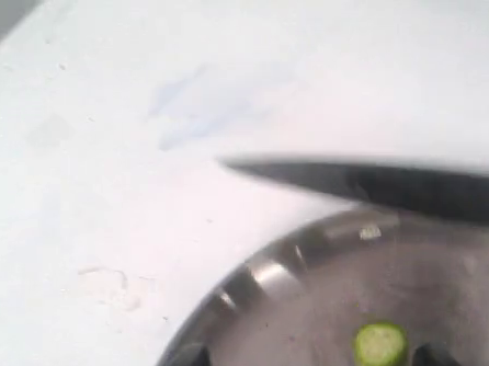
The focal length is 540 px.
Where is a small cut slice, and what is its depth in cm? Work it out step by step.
Pixel: (377, 349)
Edge pixels: (353, 351), (407, 351)
Size in the image = 407 − 353 = 54 px
Physical size ≈ 2.4 cm
Distance = focal length × physical size / size in the image = 540 × 2.4 / 54 = 24.0 cm
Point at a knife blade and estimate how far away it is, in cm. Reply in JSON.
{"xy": [448, 194], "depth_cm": 28.2}
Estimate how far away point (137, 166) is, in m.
0.340
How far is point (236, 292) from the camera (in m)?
0.277
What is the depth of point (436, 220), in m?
0.272
